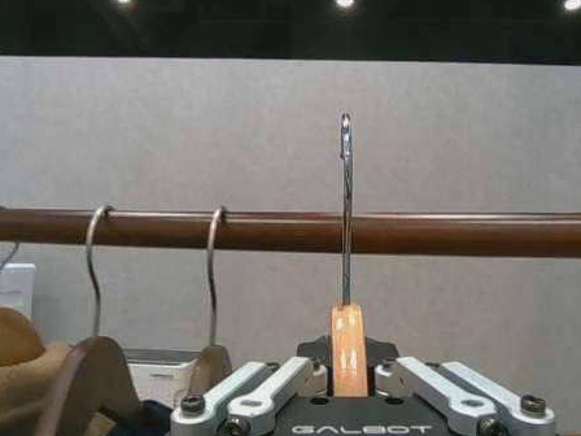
Tell me the distance from the camera to the bar at x=494, y=235.
A: 37cm
B: 13cm
C: 26cm
D: 18cm
C: 26cm
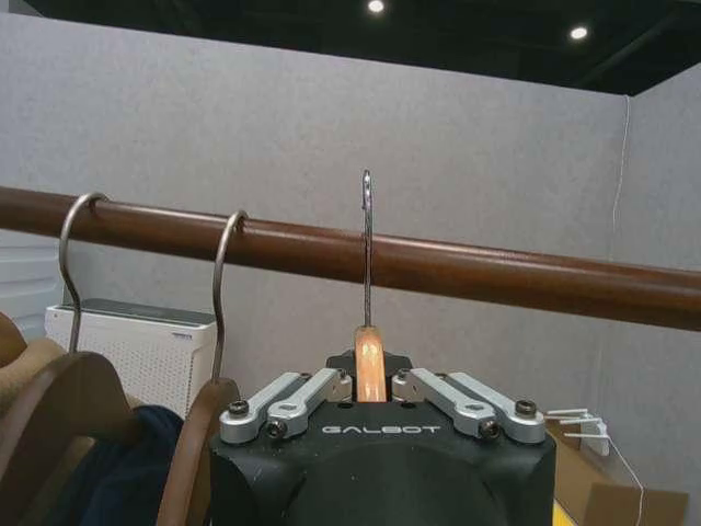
Tell me the distance from the camera to the point at x=647, y=459.
A: 33cm
B: 152cm
C: 71cm
D: 16cm
B: 152cm
